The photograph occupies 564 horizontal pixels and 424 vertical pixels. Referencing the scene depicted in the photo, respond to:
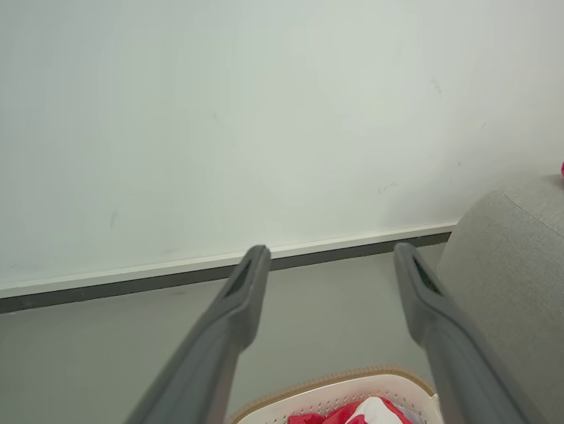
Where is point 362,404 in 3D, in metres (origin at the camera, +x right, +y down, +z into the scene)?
(0.106, 0.257, 0.385)

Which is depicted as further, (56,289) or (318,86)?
(56,289)

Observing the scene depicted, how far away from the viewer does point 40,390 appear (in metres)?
0.541

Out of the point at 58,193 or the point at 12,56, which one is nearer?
the point at 12,56

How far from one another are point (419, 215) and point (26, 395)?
88.7 centimetres

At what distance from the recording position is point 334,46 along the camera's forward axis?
52.9 centimetres

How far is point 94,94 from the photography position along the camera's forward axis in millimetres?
505

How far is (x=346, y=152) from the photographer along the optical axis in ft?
2.119

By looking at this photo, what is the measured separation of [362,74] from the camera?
562 millimetres

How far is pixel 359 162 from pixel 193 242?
397 mm

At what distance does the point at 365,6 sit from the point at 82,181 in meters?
0.558

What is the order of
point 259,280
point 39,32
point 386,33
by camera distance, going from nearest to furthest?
1. point 259,280
2. point 39,32
3. point 386,33

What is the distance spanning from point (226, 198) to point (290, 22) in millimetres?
333

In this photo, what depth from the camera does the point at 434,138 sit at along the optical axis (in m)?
0.670

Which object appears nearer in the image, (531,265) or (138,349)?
(531,265)

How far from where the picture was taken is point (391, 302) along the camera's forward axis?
2.258 feet

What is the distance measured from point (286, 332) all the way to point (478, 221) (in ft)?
1.394

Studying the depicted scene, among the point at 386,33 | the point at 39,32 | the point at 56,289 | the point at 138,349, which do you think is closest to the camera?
the point at 39,32

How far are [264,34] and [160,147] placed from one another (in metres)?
0.253

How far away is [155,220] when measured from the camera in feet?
2.112

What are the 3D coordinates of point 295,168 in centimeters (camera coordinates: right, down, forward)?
(3.0, -8.8, 64.2)

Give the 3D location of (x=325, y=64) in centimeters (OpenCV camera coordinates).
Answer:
(7.6, -25.5, 54.3)

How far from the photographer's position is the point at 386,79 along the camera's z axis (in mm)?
577
